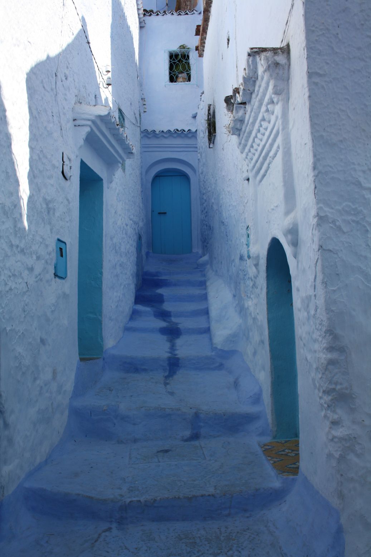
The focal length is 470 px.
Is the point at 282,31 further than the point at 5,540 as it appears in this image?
Yes

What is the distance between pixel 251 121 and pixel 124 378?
111 inches

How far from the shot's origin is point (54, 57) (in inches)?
139

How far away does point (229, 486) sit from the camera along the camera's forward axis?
9.92ft

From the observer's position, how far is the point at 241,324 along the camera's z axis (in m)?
5.19

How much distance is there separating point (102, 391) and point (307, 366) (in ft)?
7.72

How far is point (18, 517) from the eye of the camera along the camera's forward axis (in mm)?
2752

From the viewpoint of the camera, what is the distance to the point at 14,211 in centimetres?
278

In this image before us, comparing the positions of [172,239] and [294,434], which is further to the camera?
[172,239]

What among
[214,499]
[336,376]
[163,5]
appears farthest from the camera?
[163,5]

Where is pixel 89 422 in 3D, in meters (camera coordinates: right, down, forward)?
(-0.81, 1.21, 3.95)

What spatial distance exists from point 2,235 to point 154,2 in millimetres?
12178

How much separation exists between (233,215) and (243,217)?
2.63 ft

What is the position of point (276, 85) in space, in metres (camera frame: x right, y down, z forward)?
(0.55, -1.18, 2.86)

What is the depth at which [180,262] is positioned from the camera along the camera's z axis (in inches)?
356

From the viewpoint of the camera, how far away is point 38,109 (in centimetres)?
318

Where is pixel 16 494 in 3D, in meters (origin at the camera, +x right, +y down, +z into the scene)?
(-0.99, 1.27, 2.76)

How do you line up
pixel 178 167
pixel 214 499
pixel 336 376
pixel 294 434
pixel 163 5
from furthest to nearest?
pixel 163 5 → pixel 178 167 → pixel 294 434 → pixel 214 499 → pixel 336 376

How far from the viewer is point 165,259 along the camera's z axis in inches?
362

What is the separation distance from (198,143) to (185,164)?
0.62m

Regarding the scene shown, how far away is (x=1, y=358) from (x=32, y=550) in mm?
1044

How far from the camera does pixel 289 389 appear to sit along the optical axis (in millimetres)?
3836

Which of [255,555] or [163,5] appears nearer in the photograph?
[255,555]
